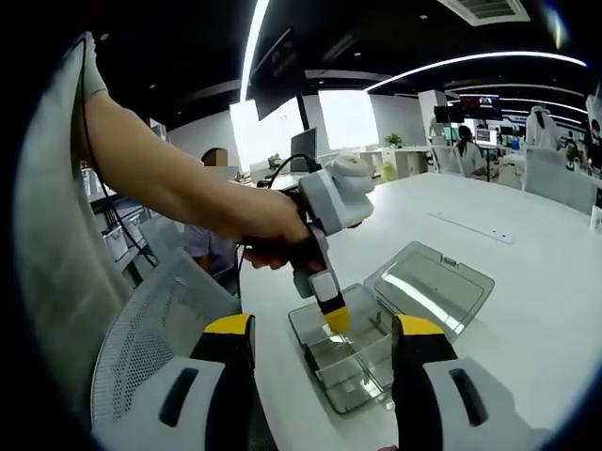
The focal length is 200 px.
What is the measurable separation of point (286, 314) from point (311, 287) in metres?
0.17

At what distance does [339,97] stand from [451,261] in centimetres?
516.6

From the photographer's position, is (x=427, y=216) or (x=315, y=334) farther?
(x=427, y=216)

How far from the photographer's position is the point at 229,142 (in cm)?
353.7

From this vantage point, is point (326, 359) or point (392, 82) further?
point (392, 82)

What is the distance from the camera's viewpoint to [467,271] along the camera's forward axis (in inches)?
8.30

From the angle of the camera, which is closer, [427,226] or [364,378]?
[364,378]

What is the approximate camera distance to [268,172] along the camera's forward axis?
103.69 inches

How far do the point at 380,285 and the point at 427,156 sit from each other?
13.337 feet

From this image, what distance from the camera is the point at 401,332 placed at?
0.269 ft

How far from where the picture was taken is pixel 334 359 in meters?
0.22

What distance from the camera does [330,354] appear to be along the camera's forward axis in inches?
8.95

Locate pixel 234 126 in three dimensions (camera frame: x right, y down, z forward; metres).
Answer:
(-1.720, -2.140, 3.452)

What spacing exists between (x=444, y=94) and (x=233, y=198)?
6.19 metres

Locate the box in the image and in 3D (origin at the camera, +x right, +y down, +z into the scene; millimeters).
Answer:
[353, 381], at (42, 181, 183)

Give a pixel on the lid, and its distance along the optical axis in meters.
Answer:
(431, 286), 0.235 meters

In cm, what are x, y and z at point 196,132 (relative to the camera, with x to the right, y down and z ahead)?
(-260.8, -209.3, 328.8)

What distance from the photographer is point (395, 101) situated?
4.40 m

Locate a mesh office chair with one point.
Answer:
(161, 319)

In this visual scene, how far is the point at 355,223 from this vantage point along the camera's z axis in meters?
0.19
